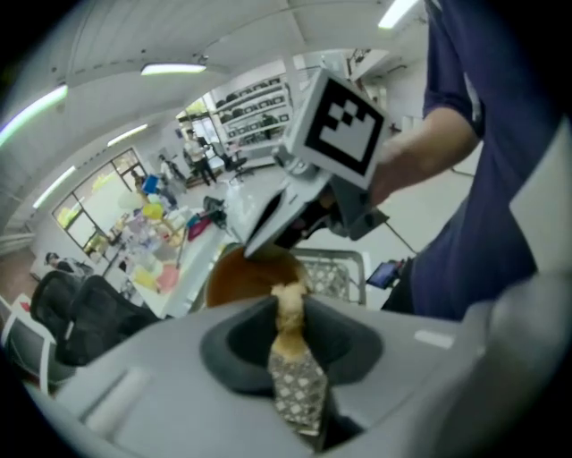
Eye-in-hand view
Prompt: Along the viewing direction, how far away is point (361, 186)?
Response: 8.5 cm from the camera.

Prompt: Along the viewing direction, how far away is point (222, 235)?
Response: 59.9 cm from the camera.

Prompt: Along the viewing direction, how far away is point (276, 321)?
Response: 10.0 cm from the camera.

Prompt: Along the viewing direction, how far away is point (218, 227)?
Response: 56.5 cm from the camera.

Prompt: Along the viewing direction, how far away is point (240, 161)?
Response: 291.2 cm from the camera.

